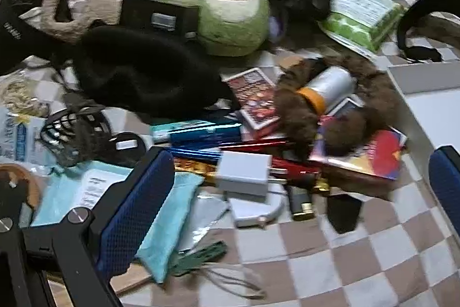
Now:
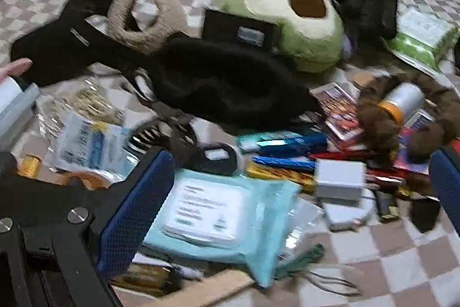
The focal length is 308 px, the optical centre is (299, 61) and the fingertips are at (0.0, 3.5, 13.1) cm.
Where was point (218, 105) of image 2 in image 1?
[132, 94]
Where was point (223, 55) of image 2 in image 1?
[134, 42]
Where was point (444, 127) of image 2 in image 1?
[366, 116]
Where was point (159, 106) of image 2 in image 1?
[71, 96]
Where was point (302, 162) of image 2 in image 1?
[210, 153]
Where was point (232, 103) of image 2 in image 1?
[145, 92]
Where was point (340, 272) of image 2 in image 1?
[242, 272]
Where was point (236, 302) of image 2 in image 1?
[135, 296]
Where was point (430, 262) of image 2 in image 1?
[346, 266]
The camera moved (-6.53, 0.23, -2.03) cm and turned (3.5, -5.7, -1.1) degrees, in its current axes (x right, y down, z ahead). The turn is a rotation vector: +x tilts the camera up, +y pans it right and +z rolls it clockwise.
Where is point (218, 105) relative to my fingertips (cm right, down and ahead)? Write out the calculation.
In image 1: (132, 94)
Lens distortion: too large to triangulate
Estimated depth ≈ 34.9 cm
Right of the camera ≈ -9.5 cm
Down from the camera ≈ 5.2 cm
Offset = (right, down, depth) - fingertips = (-9.5, 5.2, 34.9) - (0.0, 3.5, 13.1) = (-9.5, 1.7, 21.8) cm
Between the fingers? no
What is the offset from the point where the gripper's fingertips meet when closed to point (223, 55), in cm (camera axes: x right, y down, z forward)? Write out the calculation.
In image 1: (134, 42)
Lens distortion: too large to triangulate
Estimated depth ≈ 35.6 cm
Right of the camera ≈ -9.0 cm
Down from the camera ≈ -0.7 cm
Offset = (right, down, depth) - fingertips = (-9.0, -0.7, 35.6) - (0.0, 3.5, 13.1) = (-9.0, -4.2, 22.5) cm
Between the fingers? no
